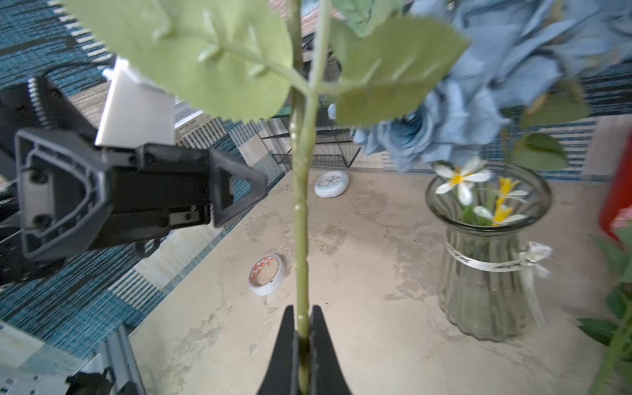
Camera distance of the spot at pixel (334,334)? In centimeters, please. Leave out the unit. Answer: 35
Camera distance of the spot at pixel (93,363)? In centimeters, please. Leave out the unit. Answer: 56
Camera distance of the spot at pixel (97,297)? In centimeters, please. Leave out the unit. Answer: 61
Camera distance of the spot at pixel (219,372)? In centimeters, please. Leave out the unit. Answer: 40
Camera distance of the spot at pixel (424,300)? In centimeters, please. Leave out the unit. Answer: 33
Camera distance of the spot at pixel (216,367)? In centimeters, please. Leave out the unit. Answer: 41
